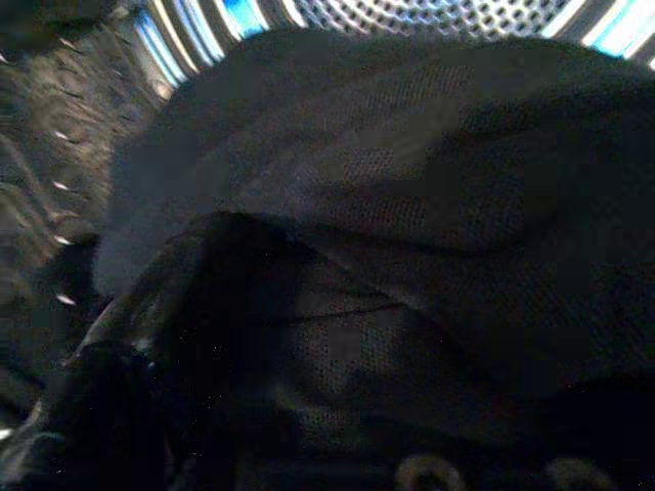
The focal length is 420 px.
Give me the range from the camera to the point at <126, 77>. ~0.392 m
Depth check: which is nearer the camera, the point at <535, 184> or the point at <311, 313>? The point at <535, 184>
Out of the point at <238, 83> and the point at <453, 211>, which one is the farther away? The point at <238, 83>
